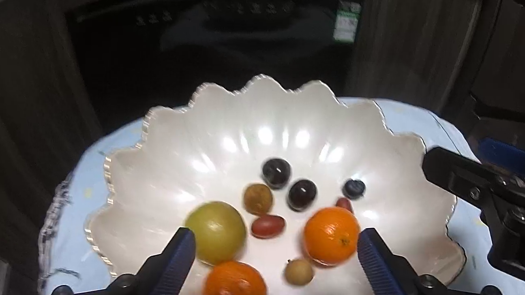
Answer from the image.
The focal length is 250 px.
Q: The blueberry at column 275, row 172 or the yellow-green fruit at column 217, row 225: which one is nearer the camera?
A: the yellow-green fruit
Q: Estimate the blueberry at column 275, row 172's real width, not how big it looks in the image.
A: 0.027 m
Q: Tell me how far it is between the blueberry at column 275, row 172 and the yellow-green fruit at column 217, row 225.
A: 0.084 m
